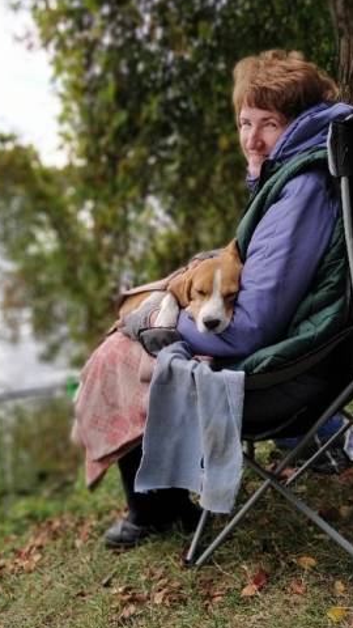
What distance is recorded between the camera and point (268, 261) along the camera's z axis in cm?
263

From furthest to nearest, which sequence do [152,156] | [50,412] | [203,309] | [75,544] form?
[50,412]
[152,156]
[75,544]
[203,309]

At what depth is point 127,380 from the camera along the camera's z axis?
2916 millimetres

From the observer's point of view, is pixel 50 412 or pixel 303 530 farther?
pixel 50 412

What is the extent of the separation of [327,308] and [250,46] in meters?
3.67

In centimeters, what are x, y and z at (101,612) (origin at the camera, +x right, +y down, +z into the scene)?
(-25, 101, 286)

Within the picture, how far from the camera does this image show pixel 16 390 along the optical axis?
36.5ft

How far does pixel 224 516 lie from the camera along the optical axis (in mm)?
3338

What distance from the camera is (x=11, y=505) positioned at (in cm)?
634

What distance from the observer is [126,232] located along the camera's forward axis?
7.13m

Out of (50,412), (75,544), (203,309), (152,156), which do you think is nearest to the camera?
(203,309)

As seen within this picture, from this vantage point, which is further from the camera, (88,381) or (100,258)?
(100,258)

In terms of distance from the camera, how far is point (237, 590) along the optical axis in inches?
110

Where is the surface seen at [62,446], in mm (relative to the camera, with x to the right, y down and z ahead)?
(-1144, 1327, 8484)

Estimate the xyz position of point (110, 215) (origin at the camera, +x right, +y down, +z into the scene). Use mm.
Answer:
(-551, -825, 7036)

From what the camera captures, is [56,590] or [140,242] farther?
[140,242]

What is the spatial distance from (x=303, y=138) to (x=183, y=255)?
4.01 meters

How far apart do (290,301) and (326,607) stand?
3.11 feet

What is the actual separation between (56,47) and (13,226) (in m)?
2.48

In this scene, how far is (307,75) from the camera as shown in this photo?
2.85 metres

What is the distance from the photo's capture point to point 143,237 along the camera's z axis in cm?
702

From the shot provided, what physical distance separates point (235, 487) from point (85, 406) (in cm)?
67

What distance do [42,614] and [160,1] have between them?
16.4 ft
